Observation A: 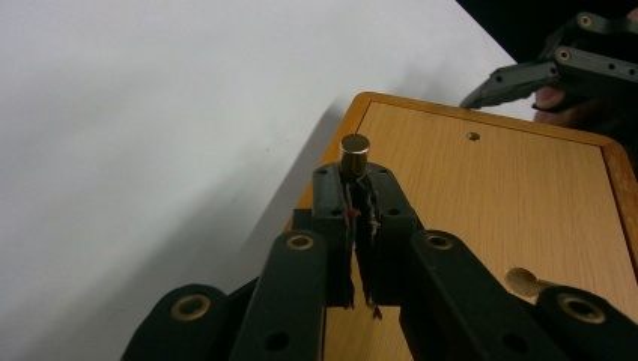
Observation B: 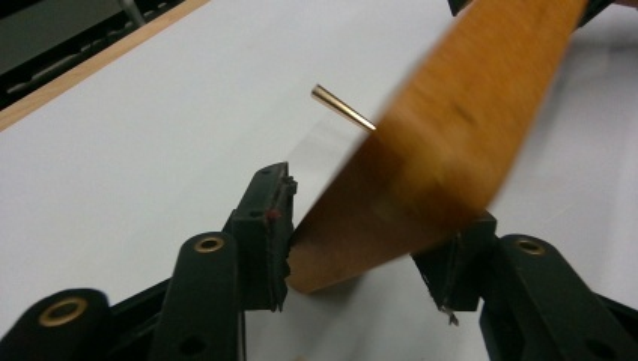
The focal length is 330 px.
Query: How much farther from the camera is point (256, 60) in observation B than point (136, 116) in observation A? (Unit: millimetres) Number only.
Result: 171
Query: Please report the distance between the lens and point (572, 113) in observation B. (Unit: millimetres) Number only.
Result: 196
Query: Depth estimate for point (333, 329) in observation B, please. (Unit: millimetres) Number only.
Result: 136
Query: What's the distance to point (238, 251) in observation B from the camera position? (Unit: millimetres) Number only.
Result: 72
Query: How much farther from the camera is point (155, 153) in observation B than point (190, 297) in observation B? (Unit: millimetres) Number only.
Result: 172
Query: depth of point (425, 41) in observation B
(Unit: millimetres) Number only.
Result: 273
